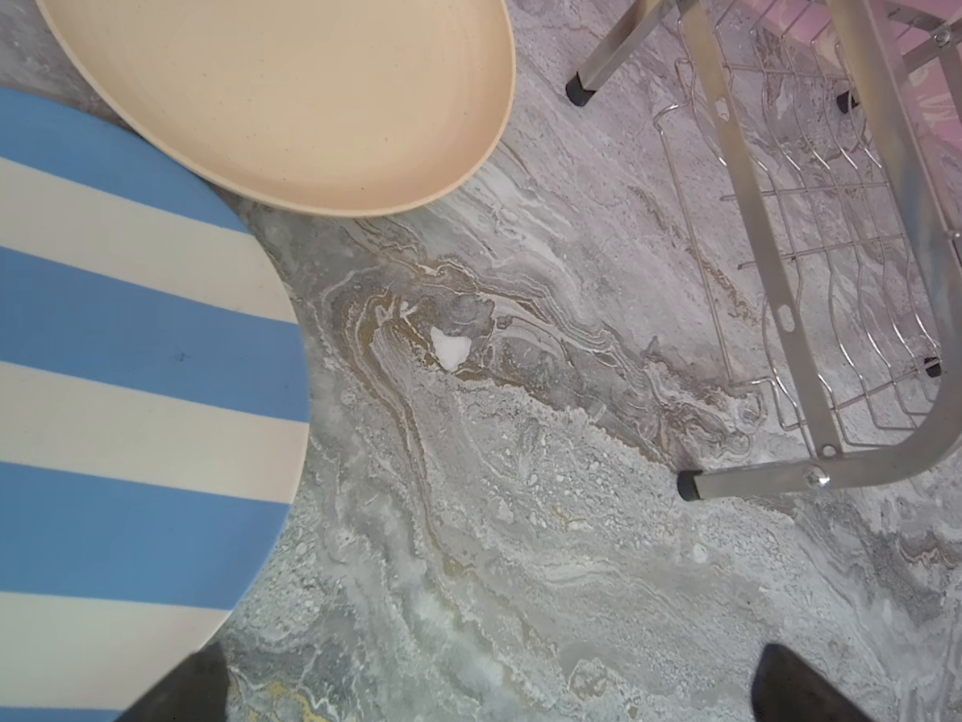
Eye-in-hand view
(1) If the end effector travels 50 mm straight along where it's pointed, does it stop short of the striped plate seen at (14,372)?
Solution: yes
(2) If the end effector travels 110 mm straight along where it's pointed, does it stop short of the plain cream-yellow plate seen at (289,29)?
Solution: yes
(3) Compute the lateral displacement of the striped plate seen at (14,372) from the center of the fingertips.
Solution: 6.0 in left
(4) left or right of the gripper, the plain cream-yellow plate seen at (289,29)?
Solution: left
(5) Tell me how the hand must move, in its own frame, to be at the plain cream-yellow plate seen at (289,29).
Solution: 3.5 in left; 4.1 in up; 8.9 in forward
